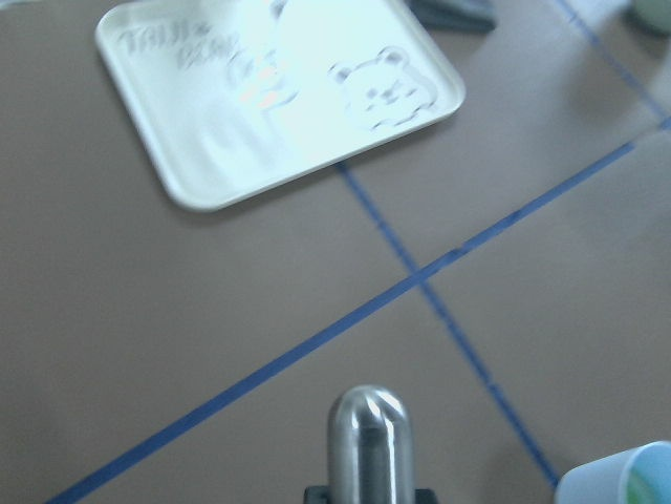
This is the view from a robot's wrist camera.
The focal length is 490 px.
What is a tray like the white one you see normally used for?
Holding or carrying items
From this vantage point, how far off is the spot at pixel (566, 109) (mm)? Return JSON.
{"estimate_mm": 528}
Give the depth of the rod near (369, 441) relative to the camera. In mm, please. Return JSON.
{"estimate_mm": 131}
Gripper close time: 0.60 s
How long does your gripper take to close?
Your gripper takes 0.60 s to close.
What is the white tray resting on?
The white tray is resting on the brown surface marked with blue lines.
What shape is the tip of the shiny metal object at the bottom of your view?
Rounded, like a dome
